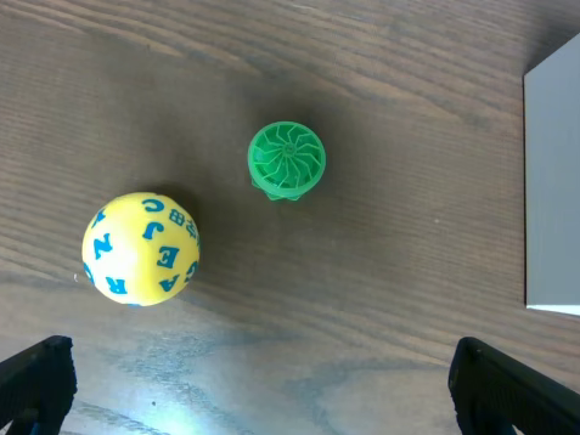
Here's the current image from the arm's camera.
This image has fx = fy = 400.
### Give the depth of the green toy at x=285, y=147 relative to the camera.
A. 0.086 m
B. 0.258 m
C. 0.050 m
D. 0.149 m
B. 0.258 m

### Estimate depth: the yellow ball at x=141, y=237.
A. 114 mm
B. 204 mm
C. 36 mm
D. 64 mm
B. 204 mm

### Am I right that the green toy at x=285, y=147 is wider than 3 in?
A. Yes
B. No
B. No

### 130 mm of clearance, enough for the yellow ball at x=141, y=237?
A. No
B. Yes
B. Yes

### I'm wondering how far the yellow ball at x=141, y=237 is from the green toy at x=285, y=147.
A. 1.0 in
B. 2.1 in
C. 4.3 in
C. 4.3 in

